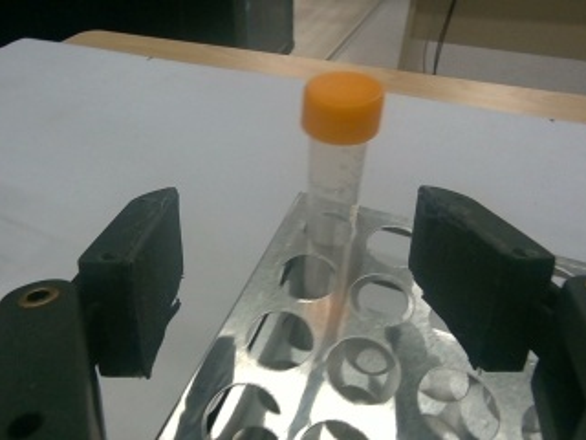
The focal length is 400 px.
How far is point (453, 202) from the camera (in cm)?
8.9
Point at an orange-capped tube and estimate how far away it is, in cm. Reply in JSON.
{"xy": [343, 94], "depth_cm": 10.0}
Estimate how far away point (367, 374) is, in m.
0.102
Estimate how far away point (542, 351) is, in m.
0.067
